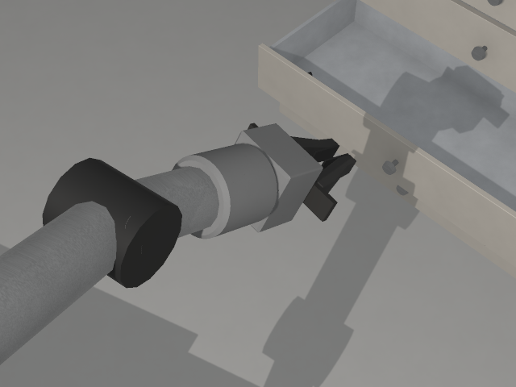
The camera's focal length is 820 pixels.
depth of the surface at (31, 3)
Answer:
7.7 feet
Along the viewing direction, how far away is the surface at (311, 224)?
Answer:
6.2 feet
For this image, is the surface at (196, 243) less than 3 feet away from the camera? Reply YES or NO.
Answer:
NO
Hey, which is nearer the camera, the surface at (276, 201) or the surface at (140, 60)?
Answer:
the surface at (276, 201)
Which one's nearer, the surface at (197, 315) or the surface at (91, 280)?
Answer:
the surface at (91, 280)
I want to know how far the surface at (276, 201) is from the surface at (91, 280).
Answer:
0.6 feet
